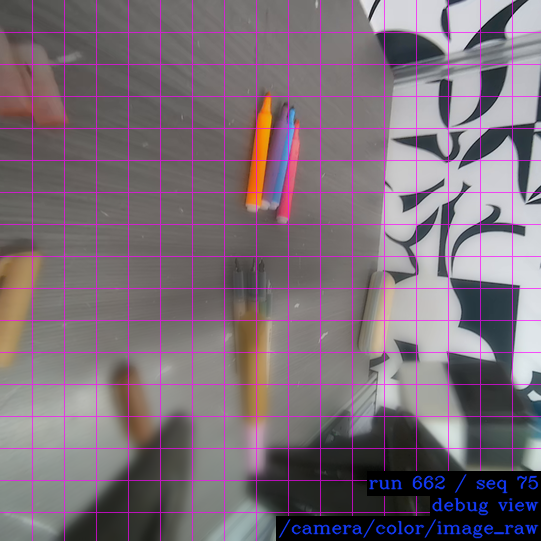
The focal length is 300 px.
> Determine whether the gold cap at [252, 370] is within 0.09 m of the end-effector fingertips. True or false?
true
